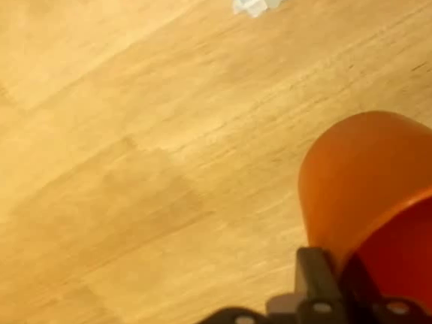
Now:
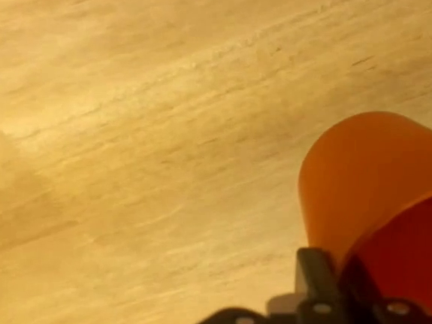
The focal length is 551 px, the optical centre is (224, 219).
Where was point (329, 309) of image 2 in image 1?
on the gripper
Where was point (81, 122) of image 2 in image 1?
[213, 136]
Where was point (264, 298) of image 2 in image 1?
hidden
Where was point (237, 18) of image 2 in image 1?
[317, 48]
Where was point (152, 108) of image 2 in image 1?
[262, 120]
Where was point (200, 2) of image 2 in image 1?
[289, 41]
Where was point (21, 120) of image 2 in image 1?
[172, 139]
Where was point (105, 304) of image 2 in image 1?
[238, 278]
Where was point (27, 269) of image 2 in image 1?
[180, 251]
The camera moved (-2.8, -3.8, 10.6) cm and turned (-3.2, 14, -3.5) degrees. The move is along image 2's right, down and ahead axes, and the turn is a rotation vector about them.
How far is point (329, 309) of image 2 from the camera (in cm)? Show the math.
In image 1: it moves with the camera, so can't triangulate
Depth ≈ 12.7 cm
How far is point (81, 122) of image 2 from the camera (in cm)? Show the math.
In image 1: (213, 136)
Lens distortion: small
Corrected for the turn = (213, 136) rotated by (3.2, -14, 3.5) degrees = (80, 96)
Shift in y = 96 - 122 = -26 px
Pixels from centre = 96 - 219 = -123 px
Depth = (focal length * move down - pixels from centre * move ahead) / shift = (551 * (-3.8) - (-123) * 10.6) / (-26) = (-2093.8 - (-1303.8)) / (-26) = -790 / (-26) = 30.4 cm
